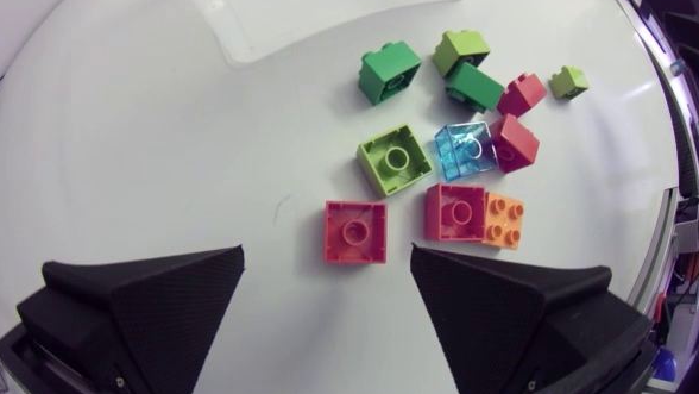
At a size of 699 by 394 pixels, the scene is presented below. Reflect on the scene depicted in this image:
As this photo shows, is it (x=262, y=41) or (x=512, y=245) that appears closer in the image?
(x=512, y=245)

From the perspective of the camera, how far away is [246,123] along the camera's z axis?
0.525 feet

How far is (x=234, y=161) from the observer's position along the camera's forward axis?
0.156 metres

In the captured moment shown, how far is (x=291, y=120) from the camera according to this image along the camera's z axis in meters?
0.163

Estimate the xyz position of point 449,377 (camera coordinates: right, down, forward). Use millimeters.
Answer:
(74, 129, 151)

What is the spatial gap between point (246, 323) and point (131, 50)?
0.828ft

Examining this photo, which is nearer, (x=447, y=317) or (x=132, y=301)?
(x=132, y=301)

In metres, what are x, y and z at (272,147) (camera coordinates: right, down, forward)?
(-0.047, -0.031, 0.160)

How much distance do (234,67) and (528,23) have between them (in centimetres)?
30.4

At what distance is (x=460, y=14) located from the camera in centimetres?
19.1

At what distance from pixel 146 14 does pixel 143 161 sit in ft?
0.548

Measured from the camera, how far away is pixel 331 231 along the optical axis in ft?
0.461

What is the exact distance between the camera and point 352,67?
17.2 centimetres

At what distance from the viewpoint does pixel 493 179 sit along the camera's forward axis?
0.563ft

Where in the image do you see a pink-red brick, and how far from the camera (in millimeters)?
(356, 231), 141 millimeters

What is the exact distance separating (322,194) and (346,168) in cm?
2.1

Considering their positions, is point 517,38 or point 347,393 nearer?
point 347,393

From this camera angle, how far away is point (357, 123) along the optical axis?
167mm
